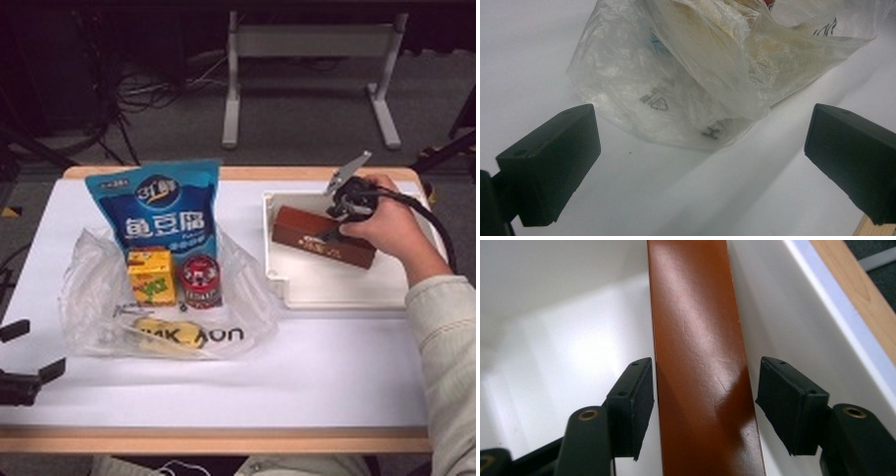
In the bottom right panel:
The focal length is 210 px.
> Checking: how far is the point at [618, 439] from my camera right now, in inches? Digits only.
2.7
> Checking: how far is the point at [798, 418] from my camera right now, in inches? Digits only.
2.8
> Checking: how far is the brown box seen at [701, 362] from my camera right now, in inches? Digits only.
3.7
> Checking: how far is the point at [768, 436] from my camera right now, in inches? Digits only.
6.1
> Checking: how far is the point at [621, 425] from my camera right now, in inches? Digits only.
2.7
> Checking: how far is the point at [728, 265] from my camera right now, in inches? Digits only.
4.3
